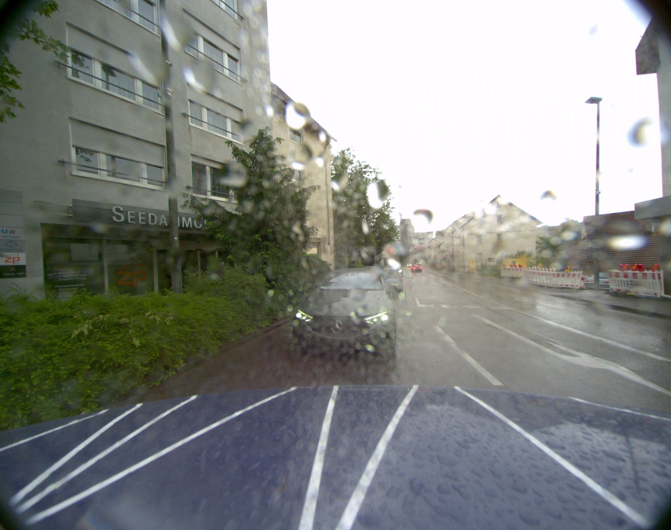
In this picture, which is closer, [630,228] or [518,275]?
[518,275]

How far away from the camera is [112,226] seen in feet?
22.6

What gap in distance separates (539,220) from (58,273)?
47200 mm

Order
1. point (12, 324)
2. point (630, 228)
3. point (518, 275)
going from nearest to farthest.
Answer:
point (12, 324) < point (518, 275) < point (630, 228)

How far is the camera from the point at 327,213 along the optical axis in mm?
18064

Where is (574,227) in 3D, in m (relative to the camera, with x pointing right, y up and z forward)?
(67.58, 11.39, 67.07)

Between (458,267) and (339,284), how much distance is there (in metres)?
43.5

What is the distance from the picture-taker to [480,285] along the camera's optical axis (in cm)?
3680

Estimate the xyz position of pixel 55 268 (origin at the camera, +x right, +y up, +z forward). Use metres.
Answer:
(-9.56, -0.03, 8.00)

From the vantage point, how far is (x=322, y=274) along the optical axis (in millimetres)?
10913

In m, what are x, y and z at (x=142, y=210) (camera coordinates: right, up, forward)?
(-6.31, 1.85, 7.66)

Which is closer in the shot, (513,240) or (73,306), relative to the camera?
(73,306)

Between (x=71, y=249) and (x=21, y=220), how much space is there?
29.1 feet

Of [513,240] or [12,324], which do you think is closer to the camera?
[12,324]

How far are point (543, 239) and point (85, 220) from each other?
100084 millimetres

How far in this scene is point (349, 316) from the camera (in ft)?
13.5

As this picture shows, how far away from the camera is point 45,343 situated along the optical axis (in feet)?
8.32

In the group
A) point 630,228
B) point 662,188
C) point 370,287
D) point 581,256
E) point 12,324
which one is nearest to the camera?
point 12,324

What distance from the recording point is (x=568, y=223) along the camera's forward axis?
68.7m

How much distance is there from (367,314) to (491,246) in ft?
131

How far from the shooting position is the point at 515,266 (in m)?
23.2

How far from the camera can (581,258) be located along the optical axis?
1010 inches

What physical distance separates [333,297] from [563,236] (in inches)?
3360
